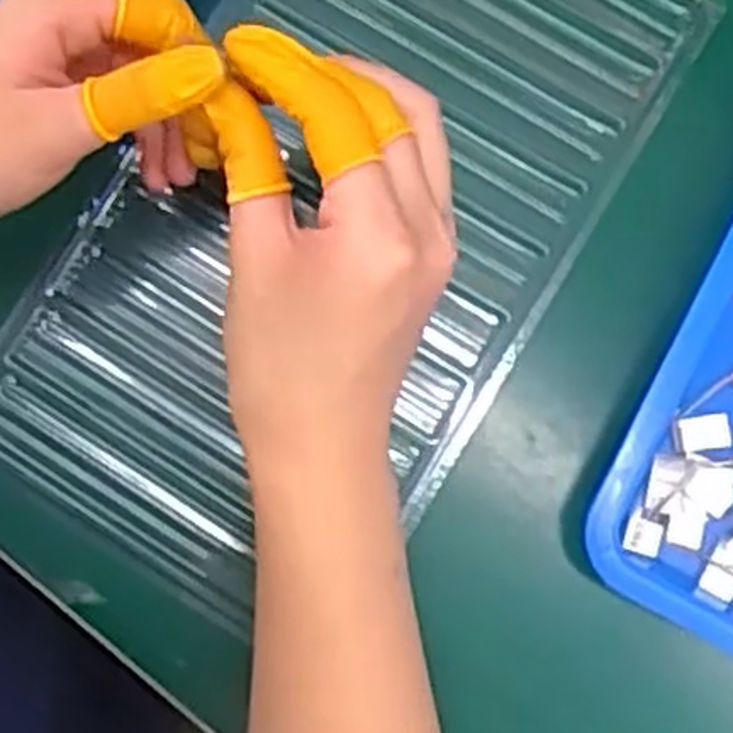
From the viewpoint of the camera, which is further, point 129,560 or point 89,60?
point 129,560

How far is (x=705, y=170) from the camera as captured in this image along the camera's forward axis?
44.8 cm

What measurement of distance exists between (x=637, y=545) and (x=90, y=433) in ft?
0.66

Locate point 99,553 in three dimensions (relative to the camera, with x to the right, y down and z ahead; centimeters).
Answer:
(-9.7, 6.7, 41.6)

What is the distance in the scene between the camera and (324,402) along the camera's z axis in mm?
329

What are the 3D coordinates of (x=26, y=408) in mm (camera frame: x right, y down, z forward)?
(-126, 15, 417)

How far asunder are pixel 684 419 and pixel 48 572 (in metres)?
0.23

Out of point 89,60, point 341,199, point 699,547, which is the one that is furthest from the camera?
point 699,547

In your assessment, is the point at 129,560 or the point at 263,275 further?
the point at 129,560

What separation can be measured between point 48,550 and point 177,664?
6.2cm

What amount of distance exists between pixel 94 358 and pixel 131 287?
30mm

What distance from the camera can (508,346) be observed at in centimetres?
42.2

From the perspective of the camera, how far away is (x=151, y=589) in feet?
1.36

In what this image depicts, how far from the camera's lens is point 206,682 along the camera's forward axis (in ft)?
1.36

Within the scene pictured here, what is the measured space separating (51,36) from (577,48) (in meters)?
0.20

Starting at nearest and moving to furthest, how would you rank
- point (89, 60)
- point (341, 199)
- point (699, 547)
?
1. point (341, 199)
2. point (89, 60)
3. point (699, 547)

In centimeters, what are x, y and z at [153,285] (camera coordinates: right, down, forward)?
(-8.1, -3.1, 42.7)

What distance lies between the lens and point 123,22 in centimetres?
34.1

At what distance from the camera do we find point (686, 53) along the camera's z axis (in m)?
0.43

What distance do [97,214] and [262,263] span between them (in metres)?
0.12

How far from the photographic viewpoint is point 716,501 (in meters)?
0.41

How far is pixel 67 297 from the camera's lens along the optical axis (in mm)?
420

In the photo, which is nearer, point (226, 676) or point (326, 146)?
point (326, 146)
